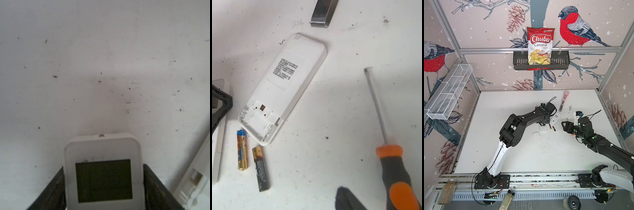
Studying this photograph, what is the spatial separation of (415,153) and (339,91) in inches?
3.18

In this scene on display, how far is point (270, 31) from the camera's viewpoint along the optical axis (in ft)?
0.889

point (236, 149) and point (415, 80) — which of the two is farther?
point (236, 149)

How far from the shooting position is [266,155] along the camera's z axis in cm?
21.7

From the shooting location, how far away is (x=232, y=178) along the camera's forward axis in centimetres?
22.0

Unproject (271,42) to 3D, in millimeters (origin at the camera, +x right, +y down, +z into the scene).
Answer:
(-65, -82, 264)

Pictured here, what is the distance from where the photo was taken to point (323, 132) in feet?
0.688

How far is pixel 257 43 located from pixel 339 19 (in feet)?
0.386

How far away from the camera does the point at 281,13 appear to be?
27.5 centimetres

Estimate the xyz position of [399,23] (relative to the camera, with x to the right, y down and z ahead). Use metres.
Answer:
(0.083, -0.081, 0.223)

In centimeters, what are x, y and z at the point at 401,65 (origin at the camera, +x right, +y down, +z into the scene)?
(7.7, -3.7, 21.1)

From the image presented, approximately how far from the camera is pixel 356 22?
0.237 meters

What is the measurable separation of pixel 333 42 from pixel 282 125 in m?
0.109

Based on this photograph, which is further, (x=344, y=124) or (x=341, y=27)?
(x=341, y=27)

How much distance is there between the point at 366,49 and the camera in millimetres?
225

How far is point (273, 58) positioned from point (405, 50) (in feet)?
0.490

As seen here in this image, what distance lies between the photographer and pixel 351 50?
229 millimetres

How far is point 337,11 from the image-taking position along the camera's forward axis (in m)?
0.249

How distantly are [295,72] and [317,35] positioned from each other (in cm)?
6.1

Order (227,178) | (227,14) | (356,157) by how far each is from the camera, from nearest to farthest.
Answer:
(356,157) → (227,178) → (227,14)

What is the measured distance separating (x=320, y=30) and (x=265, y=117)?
12.4 cm

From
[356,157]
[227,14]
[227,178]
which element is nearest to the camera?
[356,157]
